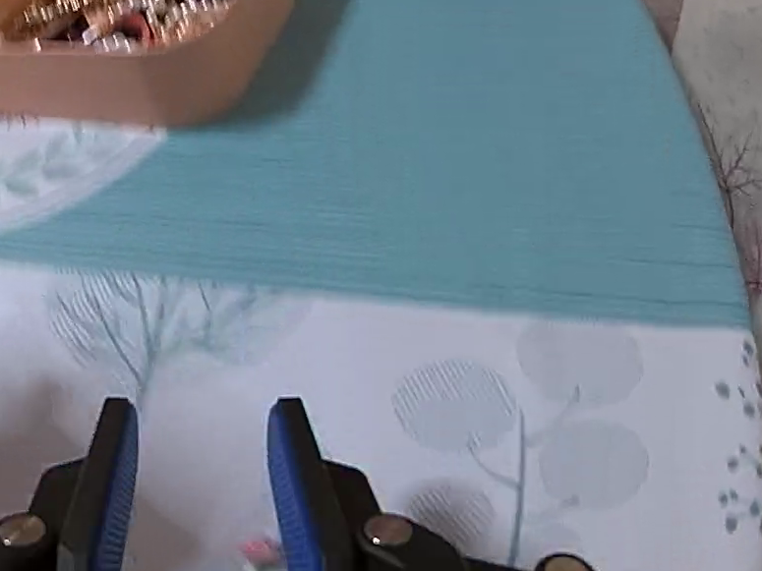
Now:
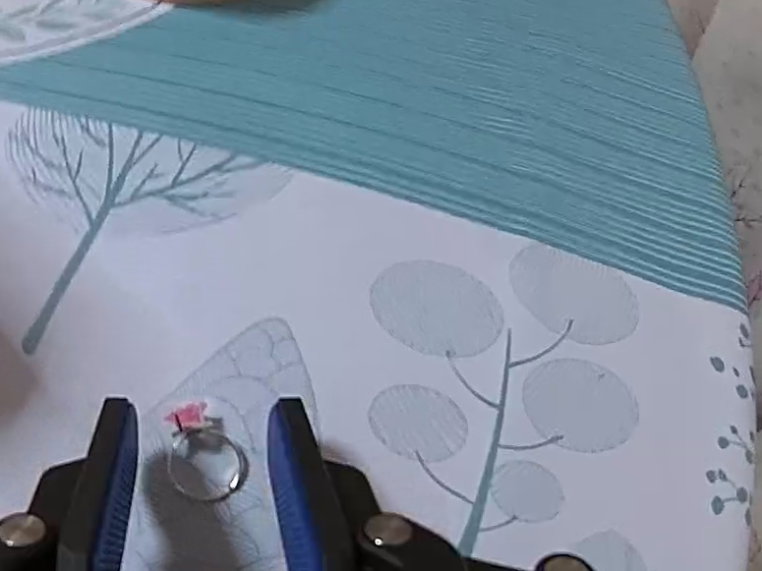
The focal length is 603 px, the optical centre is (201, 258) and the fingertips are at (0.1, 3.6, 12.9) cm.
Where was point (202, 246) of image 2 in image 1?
[241, 388]
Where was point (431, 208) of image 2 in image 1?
[440, 309]
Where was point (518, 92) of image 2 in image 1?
[506, 154]
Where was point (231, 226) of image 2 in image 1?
[264, 365]
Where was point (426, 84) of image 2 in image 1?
[418, 169]
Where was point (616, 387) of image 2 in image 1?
[627, 439]
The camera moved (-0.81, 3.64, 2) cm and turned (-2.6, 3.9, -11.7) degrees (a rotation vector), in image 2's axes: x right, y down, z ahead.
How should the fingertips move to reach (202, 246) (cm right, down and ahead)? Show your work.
Same point in image 1: (241, 388)
Lens distortion: small
With the camera's turn undone = (241, 388) rotated by (2.6, -3.9, 11.7) degrees = (176, 361)
Shift in y = 361 - 246 = 115 px
Pixels from centre = 361 - 258 = 103 px
Depth = (focal length · move down - pixels from centre · move ahead) / shift = (603 · 3.64 - 103 · 2) / 115 = (2194.92 - 206) / 115 = 1988.92 / 115 = 17.3 cm
Right of the camera = (x - centre x) · depth / focal length = (202 - 201) · 17.3 / 603 = 0.0 cm
Down from the camera = (y - centre y) · depth / focal length = (246 - 258) · 17.3 / 603 = -0.3 cm
From the fingertips = (right, down, depth) - fingertips = (0.0, -0.3, 17.3) - (0.1, 3.6, 12.9) = (-0.1, -3.9, 4.4) cm
Is that point where the fingertips would close? no
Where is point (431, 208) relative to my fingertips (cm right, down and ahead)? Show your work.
Same point in image 1: (440, 309)
Lens distortion: small
With the camera's turn undone = (440, 309) rotated by (2.6, -3.9, 11.7) degrees = (381, 323)
Shift in y = 323 - 208 = 115 px
Pixels from centre = 323 - 258 = 65 px
Depth = (focal length · move down - pixels from centre · move ahead) / shift = (603 · 3.64 - 65 · 2) / 115 = (2194.92 - 130) / 115 = 2064.92 / 115 = 18.0 cm
Right of the camera ≈ 7.2 cm
Down from the camera ≈ -1.6 cm
From the fingertips = (right, down, depth) - fingertips = (7.2, -1.6, 18.0) - (0.1, 3.6, 12.9) = (7.1, -5.2, 5.1) cm
Is that point where the fingertips would close? no
